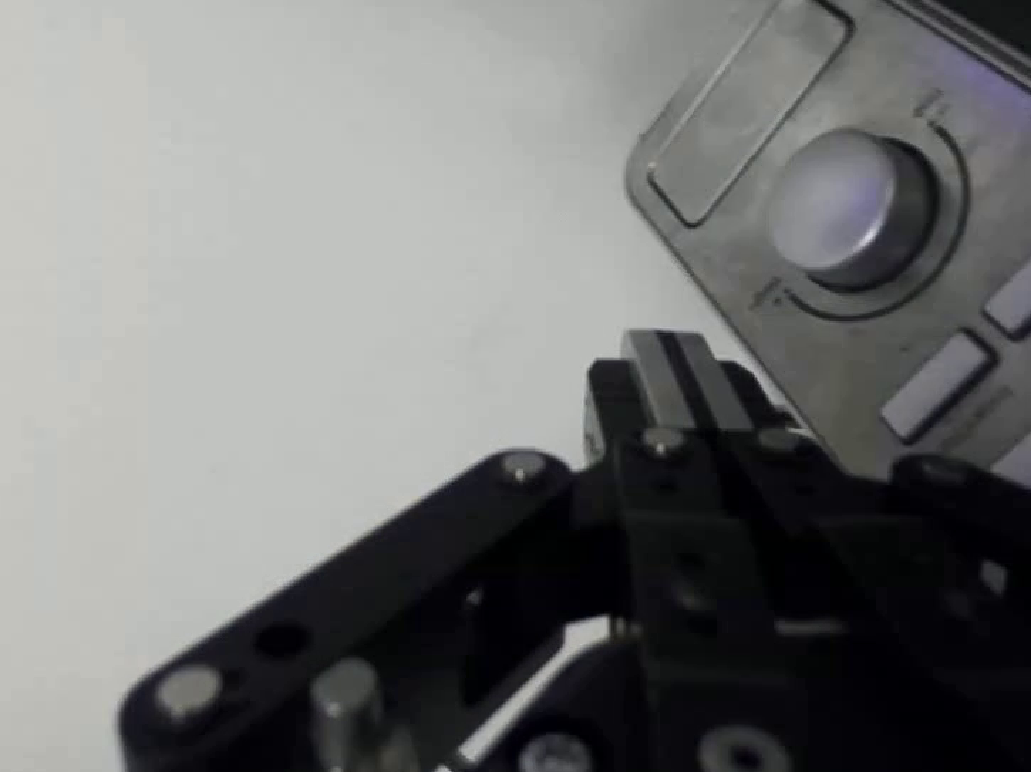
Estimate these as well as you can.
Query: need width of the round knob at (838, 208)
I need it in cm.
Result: About 3.3 centimeters.
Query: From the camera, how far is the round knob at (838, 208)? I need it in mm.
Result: About 195 millimeters.
